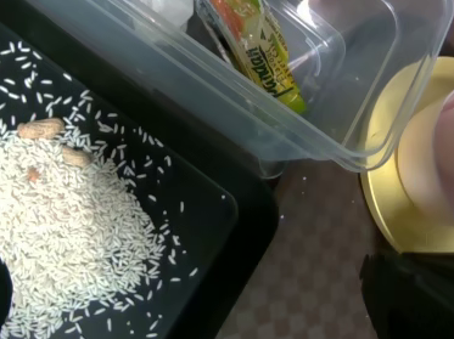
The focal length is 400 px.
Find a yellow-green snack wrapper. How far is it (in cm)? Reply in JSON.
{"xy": [233, 7], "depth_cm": 27.6}
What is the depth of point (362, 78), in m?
0.260
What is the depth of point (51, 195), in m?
0.246
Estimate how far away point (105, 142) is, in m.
0.261
